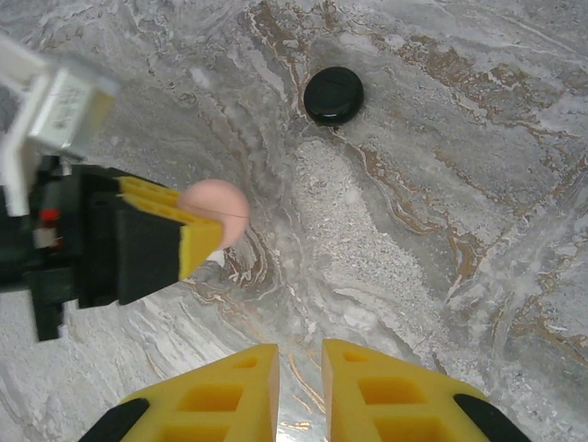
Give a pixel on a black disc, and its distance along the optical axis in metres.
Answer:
[333, 94], 0.287 metres

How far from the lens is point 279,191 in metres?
0.31

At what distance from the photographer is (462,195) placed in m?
0.26

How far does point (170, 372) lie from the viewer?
0.31 m

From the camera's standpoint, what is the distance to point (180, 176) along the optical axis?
0.34 meters

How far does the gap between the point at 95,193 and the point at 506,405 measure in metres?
0.28

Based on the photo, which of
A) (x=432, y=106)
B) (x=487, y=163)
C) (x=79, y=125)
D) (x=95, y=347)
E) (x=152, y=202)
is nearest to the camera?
(x=79, y=125)

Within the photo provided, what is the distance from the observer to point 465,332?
242 millimetres

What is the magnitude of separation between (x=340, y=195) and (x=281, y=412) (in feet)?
0.57

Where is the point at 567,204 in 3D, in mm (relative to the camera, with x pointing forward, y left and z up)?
(236, -181, 11)

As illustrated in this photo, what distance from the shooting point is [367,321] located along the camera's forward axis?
0.26m

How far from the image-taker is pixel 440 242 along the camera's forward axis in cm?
25.8

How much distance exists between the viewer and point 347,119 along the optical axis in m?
0.29

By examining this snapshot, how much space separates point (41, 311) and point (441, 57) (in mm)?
312

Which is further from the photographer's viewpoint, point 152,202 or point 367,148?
point 367,148

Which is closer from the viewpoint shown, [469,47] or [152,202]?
[152,202]

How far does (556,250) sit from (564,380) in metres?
0.08

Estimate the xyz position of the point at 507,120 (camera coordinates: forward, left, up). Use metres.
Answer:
(0.258, -0.155, 0.072)
